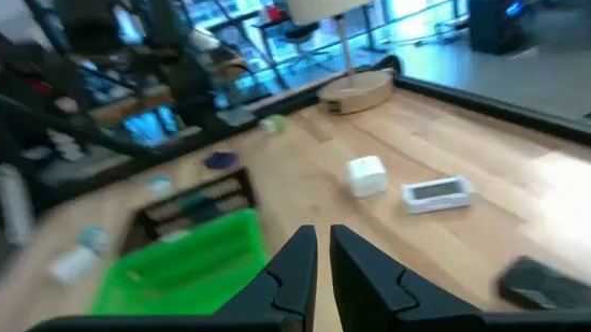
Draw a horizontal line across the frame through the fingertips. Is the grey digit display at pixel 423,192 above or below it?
Above
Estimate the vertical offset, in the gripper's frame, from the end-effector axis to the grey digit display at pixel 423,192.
7.7 cm down
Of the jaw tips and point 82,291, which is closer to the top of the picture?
The jaw tips
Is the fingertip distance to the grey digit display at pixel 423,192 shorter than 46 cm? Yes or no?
Yes
